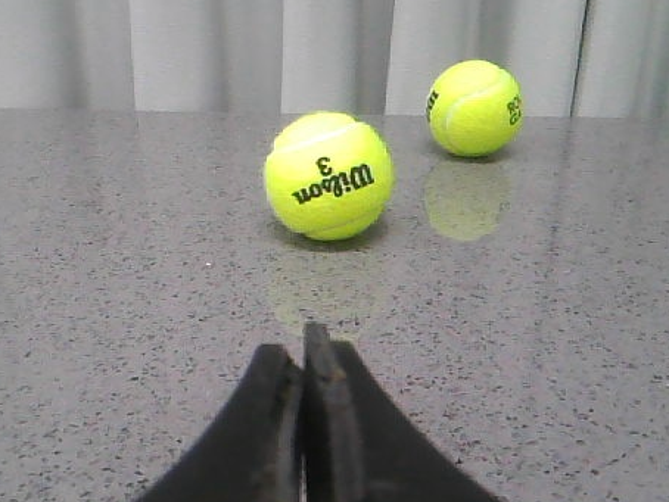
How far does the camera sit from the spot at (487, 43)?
62.8 cm

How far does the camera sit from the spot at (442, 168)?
50.6 cm

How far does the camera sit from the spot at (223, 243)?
38.7 cm

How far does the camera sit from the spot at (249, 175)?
49.2 cm

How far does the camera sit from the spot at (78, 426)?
24.7 cm

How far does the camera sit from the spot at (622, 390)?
27.2 cm

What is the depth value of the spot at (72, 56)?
63.7 cm

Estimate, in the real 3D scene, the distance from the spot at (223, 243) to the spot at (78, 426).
15.7 cm

